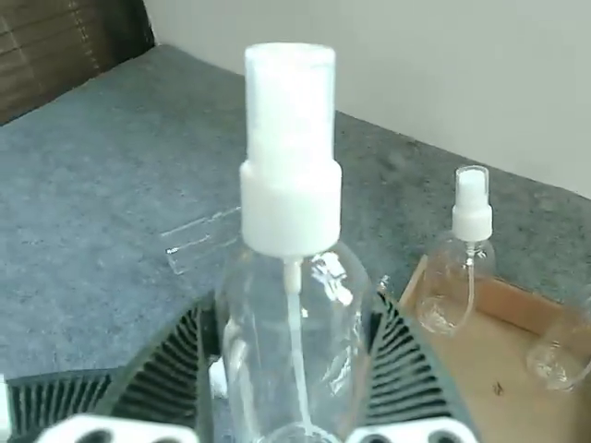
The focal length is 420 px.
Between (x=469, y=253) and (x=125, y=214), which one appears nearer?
(x=469, y=253)

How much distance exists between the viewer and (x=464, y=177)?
241 millimetres

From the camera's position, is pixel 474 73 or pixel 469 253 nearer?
pixel 469 253

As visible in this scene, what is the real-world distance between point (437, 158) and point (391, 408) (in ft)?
1.339

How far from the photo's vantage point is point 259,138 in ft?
0.325

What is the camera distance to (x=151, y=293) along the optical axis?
36.8 centimetres

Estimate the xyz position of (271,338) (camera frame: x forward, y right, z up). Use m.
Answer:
(0.112, -0.009, -0.031)

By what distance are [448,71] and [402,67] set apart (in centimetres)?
5.0

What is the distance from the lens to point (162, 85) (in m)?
0.595

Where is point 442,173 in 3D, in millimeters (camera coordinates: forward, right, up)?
(443, 146, 51)

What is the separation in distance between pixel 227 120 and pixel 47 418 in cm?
44.8

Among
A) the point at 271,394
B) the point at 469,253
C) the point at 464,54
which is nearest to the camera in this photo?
the point at 271,394

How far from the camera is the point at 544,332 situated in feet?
1.025

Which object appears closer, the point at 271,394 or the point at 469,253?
the point at 271,394

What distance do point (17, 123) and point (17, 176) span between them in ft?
0.392

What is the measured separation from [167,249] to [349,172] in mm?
205

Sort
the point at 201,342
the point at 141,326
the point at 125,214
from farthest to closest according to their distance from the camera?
the point at 125,214
the point at 141,326
the point at 201,342

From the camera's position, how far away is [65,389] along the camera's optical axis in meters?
0.130

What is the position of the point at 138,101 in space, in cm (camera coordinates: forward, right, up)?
(57.1, -22.9, 16.4)

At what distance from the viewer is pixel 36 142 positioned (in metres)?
0.526

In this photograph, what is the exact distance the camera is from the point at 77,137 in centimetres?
52.6

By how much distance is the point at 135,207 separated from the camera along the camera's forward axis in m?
0.440

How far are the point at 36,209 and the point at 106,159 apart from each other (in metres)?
0.093
